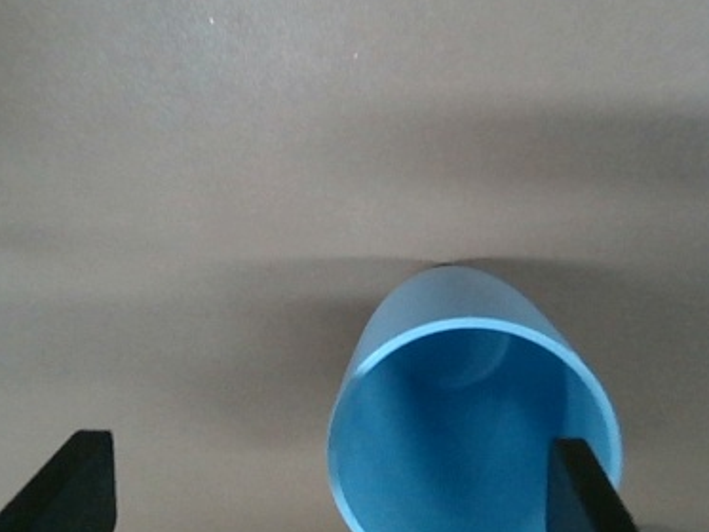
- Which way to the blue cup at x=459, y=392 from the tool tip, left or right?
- right
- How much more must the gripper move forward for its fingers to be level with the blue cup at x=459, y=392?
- 13.2 centimetres
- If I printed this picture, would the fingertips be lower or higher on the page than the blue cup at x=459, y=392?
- lower
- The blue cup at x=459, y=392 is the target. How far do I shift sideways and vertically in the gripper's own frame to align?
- 4.3 centimetres to the right, 2.7 centimetres down
